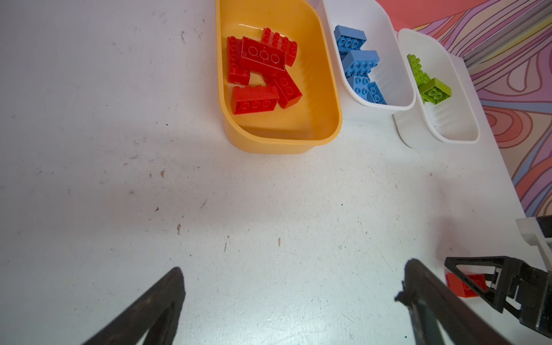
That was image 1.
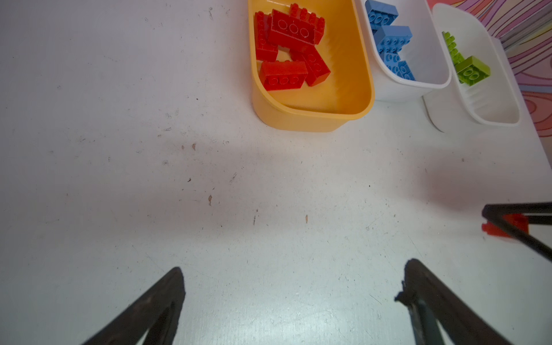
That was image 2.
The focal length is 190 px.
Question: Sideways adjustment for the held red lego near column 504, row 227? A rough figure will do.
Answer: Right: 0.25m

